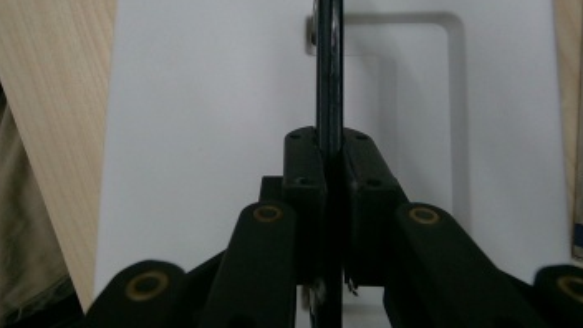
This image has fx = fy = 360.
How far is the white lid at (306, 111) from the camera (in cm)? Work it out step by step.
Actual size ≈ 17.6 cm
Edges: (108, 111), (558, 111)
Size in the image = 558 - 108 = 450 px
Distance from the camera = focal length · actual size / size in the image = 360 · 17.6 / 450 = 14.1 cm
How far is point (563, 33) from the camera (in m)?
0.159
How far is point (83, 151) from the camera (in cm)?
17.5
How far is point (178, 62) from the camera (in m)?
0.146
